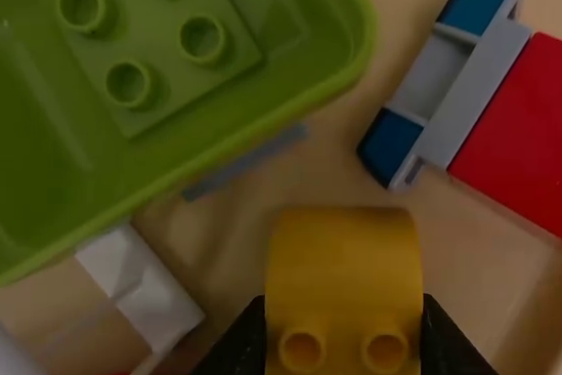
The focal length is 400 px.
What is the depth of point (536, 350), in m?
0.10
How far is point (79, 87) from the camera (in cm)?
7.9
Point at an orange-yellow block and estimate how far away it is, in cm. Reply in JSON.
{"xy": [344, 286], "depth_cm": 7.9}
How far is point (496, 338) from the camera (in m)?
0.10
